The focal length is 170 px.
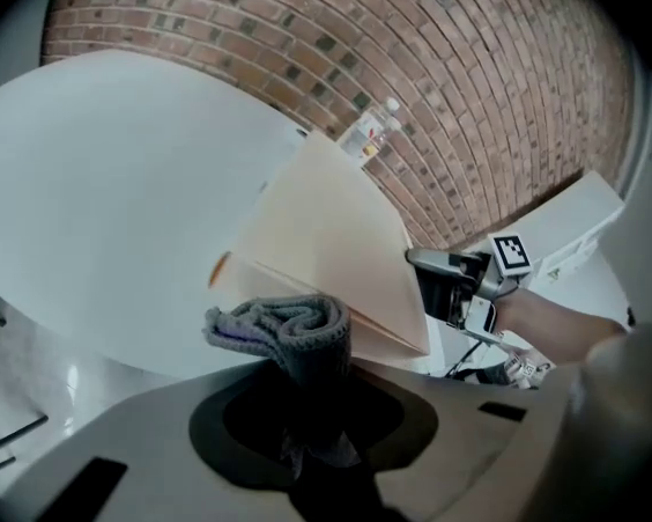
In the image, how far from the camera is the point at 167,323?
87mm

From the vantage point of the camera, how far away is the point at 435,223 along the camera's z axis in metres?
0.84

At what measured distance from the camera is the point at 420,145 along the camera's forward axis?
20.50 inches

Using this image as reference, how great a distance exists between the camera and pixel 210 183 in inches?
6.49

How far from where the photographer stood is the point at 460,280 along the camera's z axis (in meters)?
0.22

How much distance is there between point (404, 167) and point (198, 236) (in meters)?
0.70

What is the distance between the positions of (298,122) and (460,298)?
0.60 metres

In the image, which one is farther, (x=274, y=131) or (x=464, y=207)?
(x=464, y=207)

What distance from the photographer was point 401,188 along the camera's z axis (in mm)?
668

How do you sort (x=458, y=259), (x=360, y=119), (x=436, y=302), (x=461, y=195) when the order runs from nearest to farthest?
1. (x=458, y=259)
2. (x=436, y=302)
3. (x=360, y=119)
4. (x=461, y=195)

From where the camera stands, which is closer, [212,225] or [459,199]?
[212,225]

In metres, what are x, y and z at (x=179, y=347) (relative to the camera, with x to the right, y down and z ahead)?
(-0.098, 0.057, 0.086)

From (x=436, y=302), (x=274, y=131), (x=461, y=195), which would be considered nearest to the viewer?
(x=436, y=302)

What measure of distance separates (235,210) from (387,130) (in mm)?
513

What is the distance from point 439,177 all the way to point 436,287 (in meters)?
0.59

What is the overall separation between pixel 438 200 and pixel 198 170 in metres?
0.88

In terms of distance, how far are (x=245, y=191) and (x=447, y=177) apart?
0.78 meters

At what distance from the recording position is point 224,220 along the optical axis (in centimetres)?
15.8

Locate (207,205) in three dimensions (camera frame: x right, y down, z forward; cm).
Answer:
(-11.9, -5.8, 15.1)

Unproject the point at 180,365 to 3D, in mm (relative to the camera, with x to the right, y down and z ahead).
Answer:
(-95, 68, 81)

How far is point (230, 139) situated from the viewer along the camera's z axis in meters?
0.22

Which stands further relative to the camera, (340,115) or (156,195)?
(340,115)

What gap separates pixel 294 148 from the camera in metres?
0.34
